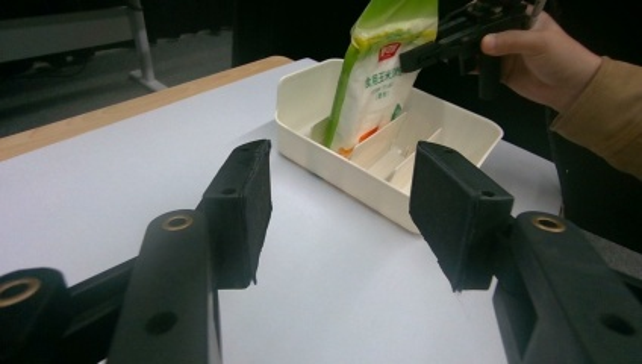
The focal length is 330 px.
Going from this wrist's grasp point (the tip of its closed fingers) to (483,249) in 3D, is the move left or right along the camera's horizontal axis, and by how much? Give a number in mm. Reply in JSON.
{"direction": "right", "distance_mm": 36}

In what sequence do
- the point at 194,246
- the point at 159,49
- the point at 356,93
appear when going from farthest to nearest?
the point at 159,49
the point at 356,93
the point at 194,246

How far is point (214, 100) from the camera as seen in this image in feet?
1.636

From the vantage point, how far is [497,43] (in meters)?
0.337

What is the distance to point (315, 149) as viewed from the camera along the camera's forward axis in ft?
1.187

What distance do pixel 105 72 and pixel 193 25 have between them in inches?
29.21

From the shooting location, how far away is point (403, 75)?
0.379 m

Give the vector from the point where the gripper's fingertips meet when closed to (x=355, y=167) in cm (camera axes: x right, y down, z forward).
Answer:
(3.0, -1.0, 23.1)

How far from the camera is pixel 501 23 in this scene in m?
0.343

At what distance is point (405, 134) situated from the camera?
439mm

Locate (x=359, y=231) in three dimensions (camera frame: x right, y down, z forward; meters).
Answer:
(0.040, 0.051, 0.341)

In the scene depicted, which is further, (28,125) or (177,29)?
(177,29)

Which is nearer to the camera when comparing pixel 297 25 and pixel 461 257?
pixel 461 257

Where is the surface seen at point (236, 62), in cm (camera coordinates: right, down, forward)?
(-39.8, -56.3, 154.9)

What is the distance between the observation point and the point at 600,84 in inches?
12.98

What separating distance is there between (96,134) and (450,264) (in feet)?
1.447

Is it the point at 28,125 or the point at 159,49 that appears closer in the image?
the point at 28,125

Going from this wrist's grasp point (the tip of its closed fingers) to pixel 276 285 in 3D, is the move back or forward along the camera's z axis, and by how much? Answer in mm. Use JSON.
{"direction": "forward", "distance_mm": 172}

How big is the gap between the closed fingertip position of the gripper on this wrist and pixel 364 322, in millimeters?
200

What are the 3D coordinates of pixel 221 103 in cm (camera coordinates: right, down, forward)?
(-15.0, -11.8, 49.7)

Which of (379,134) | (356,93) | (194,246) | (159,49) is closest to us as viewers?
(194,246)

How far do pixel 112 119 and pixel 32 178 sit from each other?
0.151 metres

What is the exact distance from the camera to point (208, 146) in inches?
16.18

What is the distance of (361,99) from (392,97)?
0.069m

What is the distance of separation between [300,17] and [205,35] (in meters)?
1.482

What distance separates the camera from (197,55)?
2.190 meters

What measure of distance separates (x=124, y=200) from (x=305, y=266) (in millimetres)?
190
